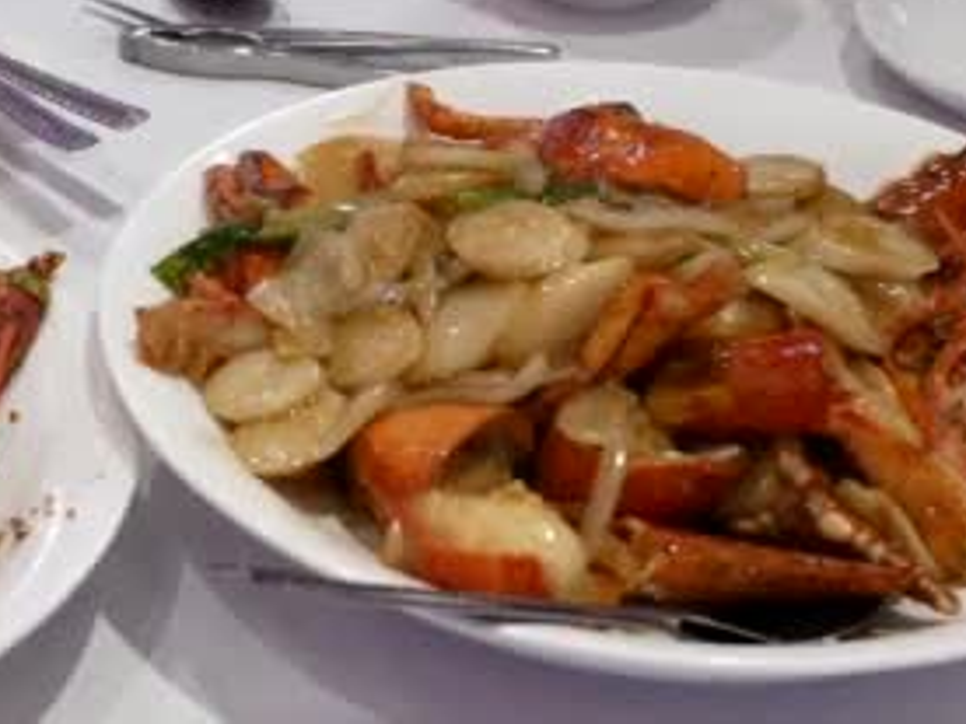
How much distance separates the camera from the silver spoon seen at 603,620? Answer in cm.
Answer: 90.6 cm
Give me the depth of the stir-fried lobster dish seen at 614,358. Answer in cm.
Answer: 97.7 cm
